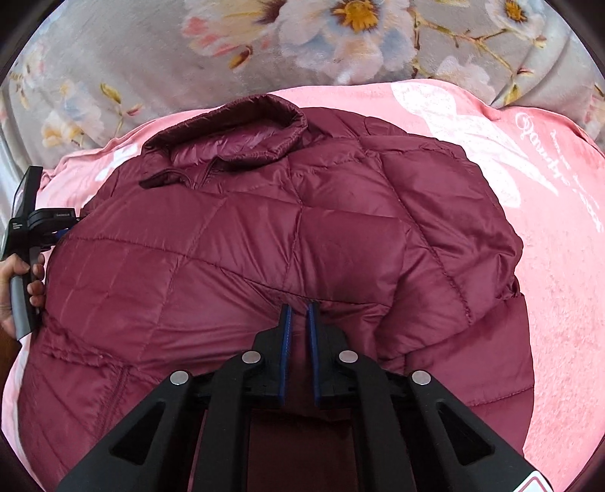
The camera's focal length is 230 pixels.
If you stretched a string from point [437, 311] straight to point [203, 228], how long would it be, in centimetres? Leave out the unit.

13.7

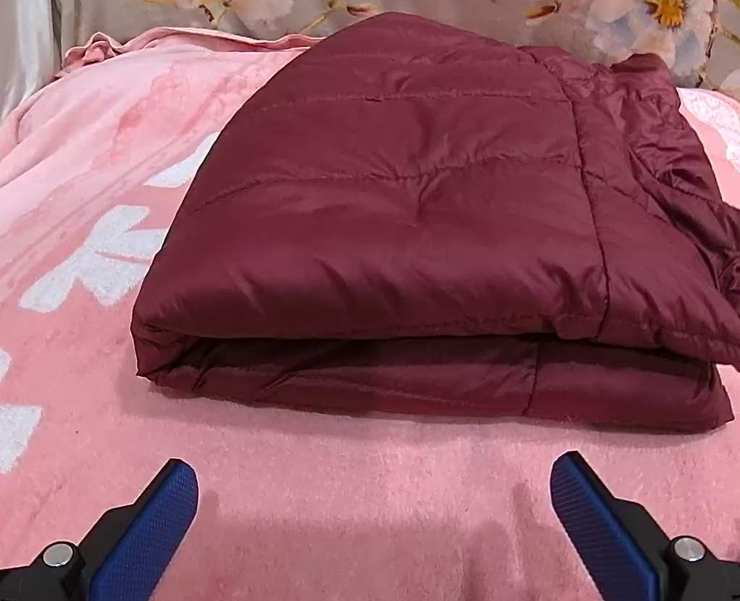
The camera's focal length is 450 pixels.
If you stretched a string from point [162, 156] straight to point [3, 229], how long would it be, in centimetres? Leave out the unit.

17.2

